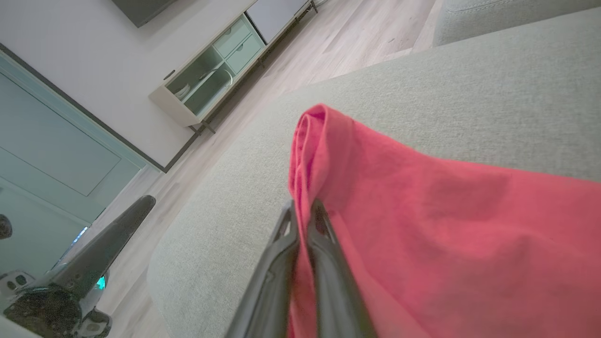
Along the depth axis, the point at (224, 110) lies beyond the point at (169, 266) by 1.95 m.
In camera coordinates, the point at (511, 124) has a depth of 0.16 m.
Along the camera's viewing axis, the point at (252, 188) is 0.32 m out.
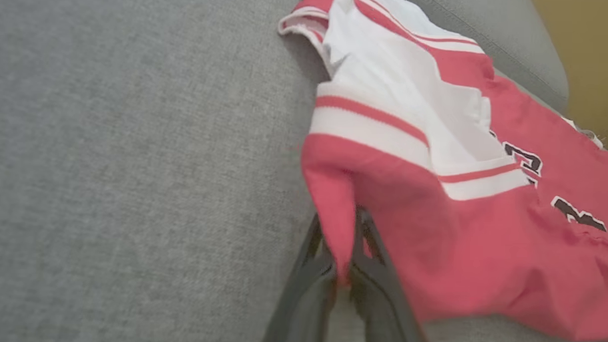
Along the depth axis, the point at (133, 74) lies beyond the point at (26, 227) by 0.04 m.
In camera coordinates, the point at (596, 263) has a depth of 0.17 m.
Along the camera's viewing axis, the point at (124, 7) is 0.14 m out.
